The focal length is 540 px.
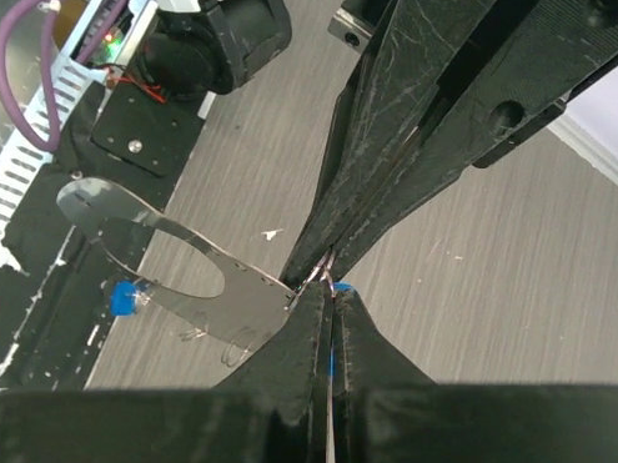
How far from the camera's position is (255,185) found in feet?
1.725

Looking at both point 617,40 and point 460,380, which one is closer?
point 617,40

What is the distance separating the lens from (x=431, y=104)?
0.452ft

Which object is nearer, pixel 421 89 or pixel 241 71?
pixel 421 89

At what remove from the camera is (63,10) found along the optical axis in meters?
0.458

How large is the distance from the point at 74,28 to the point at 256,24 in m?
0.177

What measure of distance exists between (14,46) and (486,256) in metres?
0.537

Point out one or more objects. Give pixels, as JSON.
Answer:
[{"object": "keyring", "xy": [197, 270]}]

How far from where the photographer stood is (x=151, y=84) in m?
0.475

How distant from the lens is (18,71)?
43.8 centimetres

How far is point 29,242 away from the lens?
1.405ft

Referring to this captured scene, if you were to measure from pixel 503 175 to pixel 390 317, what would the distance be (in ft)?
0.853

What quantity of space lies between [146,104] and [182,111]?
3.2 cm

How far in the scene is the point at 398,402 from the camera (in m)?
0.034

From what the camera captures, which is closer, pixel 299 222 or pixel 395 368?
pixel 395 368

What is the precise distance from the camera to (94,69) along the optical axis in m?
0.467

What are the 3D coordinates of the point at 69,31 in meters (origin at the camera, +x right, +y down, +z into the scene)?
(-0.198, -0.166, 0.461)

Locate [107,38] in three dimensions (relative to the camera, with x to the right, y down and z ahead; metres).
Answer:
(-0.172, -0.167, 0.477)
